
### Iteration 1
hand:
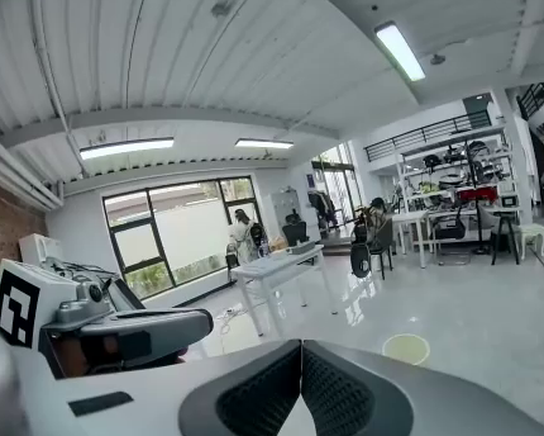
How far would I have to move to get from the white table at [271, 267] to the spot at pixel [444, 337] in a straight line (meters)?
The real-world distance between the white table at [271, 267] and the spot at pixel [444, 337] is approximately 1.51 m.

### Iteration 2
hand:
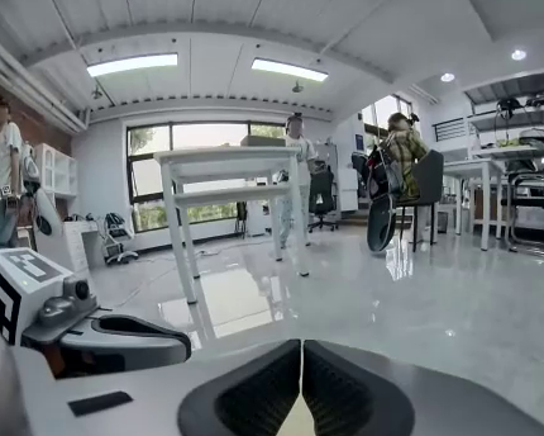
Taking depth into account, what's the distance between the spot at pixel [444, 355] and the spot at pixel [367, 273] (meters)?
Going straight from the spot at pixel [444, 355] to the spot at pixel [367, 273] covers 0.75 m.
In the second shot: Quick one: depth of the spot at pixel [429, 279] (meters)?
The photo places the spot at pixel [429, 279] at a depth of 0.78 m.
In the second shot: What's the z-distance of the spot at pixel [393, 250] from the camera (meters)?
Relative to the camera, the spot at pixel [393, 250] sits at a depth of 1.46 m.
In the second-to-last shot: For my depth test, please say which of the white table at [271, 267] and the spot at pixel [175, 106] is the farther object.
In terms of distance to the camera, between the white table at [271, 267] and the spot at pixel [175, 106] the larger belongs to the spot at pixel [175, 106].
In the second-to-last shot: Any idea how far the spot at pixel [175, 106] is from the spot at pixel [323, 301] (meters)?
Between the spot at pixel [175, 106] and the spot at pixel [323, 301], the distance is 3.17 m.
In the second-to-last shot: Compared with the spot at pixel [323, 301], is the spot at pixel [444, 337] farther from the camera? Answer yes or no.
no
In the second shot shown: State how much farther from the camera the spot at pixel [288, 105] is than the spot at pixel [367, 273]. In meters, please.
Taking the spot at pixel [367, 273] as the reference, the spot at pixel [288, 105] is farther away by 3.28 m.
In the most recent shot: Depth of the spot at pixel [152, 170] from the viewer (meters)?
Seen from the camera, the spot at pixel [152, 170] lies at a depth of 3.85 m.
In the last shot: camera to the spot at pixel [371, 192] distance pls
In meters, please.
The camera sees the spot at pixel [371, 192] at a depth of 1.53 m.
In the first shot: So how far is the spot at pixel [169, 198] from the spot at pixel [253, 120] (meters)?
Straight-line distance, the spot at pixel [169, 198] to the spot at pixel [253, 120]: 2.62 m.
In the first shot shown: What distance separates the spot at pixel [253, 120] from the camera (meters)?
The photo places the spot at pixel [253, 120] at a depth of 3.00 m.
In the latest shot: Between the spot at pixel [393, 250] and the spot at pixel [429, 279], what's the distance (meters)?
As the crow flies, the spot at pixel [393, 250] to the spot at pixel [429, 279] is 0.73 m.
